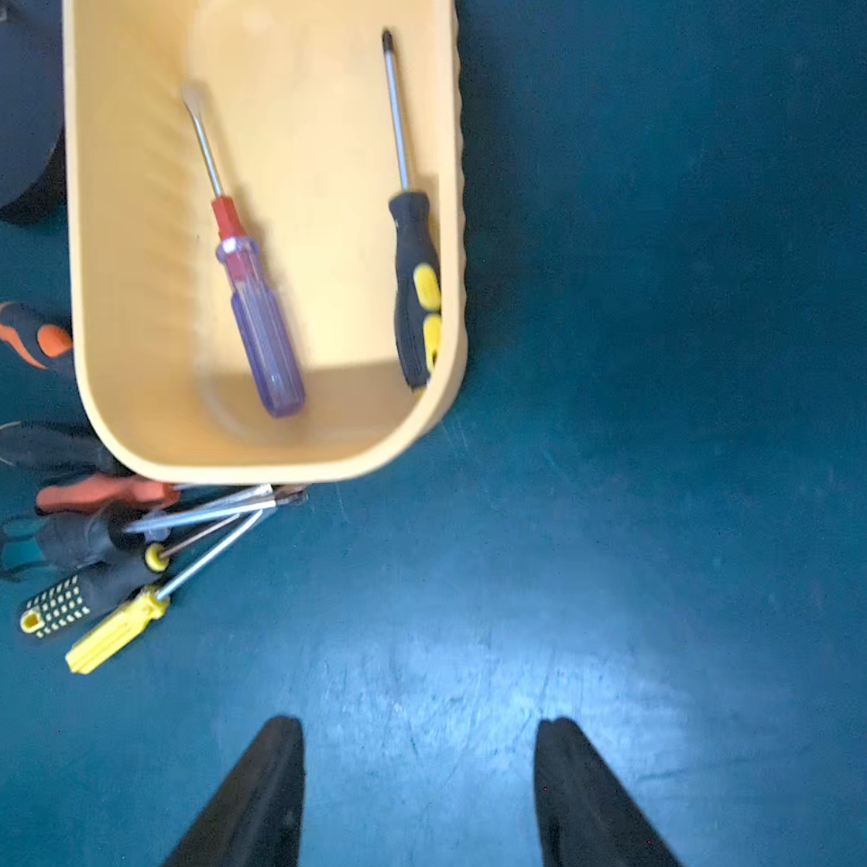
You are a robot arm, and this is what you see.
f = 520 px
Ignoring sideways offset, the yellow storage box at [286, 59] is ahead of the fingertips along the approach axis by 26cm.
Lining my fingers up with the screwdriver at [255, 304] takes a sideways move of 7cm left.
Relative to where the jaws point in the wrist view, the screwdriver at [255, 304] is 4cm up.
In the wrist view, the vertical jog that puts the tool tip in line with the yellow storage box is 14cm up.
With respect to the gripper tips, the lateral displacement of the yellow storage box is 6cm left.
